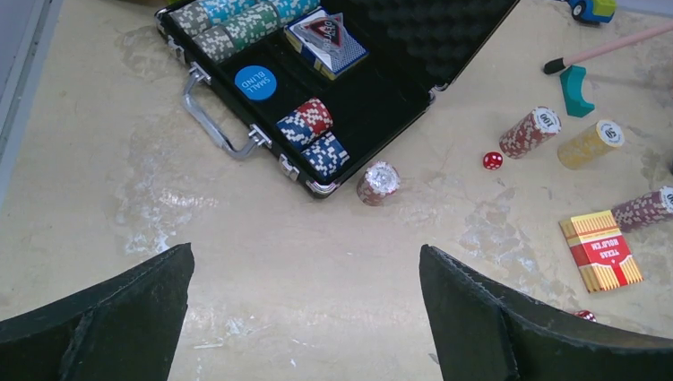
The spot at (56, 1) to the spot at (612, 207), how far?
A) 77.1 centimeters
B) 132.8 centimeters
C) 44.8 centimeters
A)
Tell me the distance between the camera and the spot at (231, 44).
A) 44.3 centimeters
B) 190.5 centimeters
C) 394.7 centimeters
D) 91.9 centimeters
A)
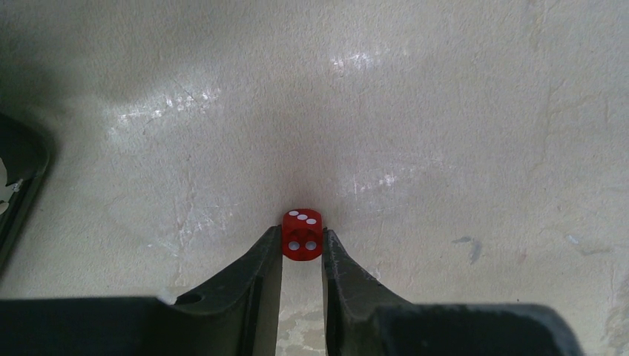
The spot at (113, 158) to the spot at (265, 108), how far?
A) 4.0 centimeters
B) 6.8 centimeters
B)
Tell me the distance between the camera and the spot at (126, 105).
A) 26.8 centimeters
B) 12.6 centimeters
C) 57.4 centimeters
B)
